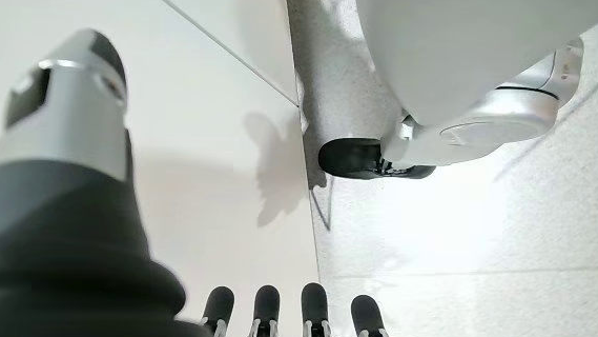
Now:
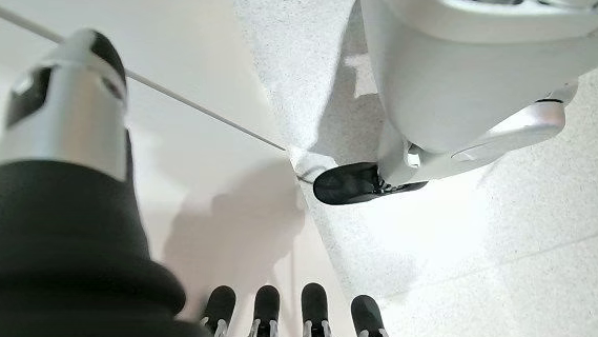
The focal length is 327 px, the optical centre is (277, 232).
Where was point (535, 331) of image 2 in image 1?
out of view
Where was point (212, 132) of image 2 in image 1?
[201, 40]
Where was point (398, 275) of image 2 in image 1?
[376, 258]
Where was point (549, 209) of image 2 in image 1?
[541, 231]
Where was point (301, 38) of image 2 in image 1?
out of view
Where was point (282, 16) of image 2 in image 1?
out of view
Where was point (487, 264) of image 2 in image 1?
[463, 270]
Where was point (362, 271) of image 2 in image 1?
[343, 246]
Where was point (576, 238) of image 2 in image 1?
[559, 267]
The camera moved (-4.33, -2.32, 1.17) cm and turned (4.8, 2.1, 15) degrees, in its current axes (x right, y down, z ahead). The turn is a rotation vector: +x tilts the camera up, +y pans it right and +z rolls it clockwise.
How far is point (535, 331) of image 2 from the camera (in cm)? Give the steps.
Match in image 1: out of view, so can't triangulate
Depth by eye ≈ 54.8 cm
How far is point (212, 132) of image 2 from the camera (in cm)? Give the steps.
Match in image 1: (201, 40)
Lens distortion: small
Without the rotation = (201, 40) rotated by (-4.8, -2.1, -15) degrees = (149, 99)
Shift in x = 149 − 212 = -63 px
Pixels from centre = 149 − 277 = -128 px
Depth = (focal length × move right − pixels from centre × move ahead) ÷ shift = (327 × (-4.33) − (-128) × 1.17) ÷ (-63) = (-1415.91 − (-149.76)) ÷ (-63) = -1266.15 ÷ (-63) = 20.1 cm
